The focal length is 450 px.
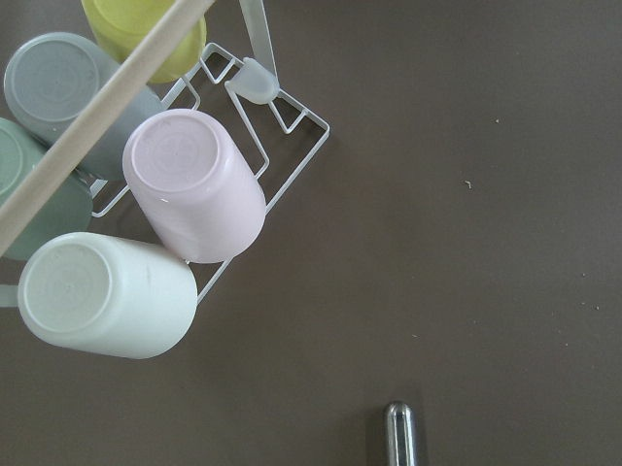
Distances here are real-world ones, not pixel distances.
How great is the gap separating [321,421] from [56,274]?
0.780 ft

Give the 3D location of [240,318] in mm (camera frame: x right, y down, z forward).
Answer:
(-59, 70, 377)

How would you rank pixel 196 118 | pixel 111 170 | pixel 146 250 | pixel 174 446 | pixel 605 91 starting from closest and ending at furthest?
pixel 196 118 < pixel 146 250 < pixel 111 170 < pixel 174 446 < pixel 605 91

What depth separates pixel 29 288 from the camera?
22.1 cm

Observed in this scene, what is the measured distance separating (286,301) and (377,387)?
103 millimetres

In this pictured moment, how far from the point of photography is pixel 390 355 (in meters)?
0.375

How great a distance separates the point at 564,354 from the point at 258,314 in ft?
0.844

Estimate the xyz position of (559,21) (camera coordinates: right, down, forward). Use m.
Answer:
(0.227, -0.196, 0.412)

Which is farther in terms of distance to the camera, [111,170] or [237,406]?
[237,406]

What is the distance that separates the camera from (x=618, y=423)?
0.369 meters

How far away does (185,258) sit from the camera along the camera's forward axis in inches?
11.40

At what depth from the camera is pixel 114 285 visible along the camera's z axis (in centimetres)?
22.0

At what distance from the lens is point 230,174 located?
0.768 ft

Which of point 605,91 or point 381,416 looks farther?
point 605,91

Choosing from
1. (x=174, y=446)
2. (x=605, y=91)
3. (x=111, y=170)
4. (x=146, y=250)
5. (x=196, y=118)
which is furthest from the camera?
(x=605, y=91)

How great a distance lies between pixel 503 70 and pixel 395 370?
282 millimetres

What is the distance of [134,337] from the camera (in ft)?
0.800

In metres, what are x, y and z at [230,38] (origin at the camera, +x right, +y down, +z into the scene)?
(-0.072, -0.177, 0.406)

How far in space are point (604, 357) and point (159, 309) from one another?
0.356m

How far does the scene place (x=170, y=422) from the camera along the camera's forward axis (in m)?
0.367

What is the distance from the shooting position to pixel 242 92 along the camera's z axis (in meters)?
0.236

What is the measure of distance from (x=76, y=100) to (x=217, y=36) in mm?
208

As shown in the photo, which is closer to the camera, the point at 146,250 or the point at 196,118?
the point at 196,118
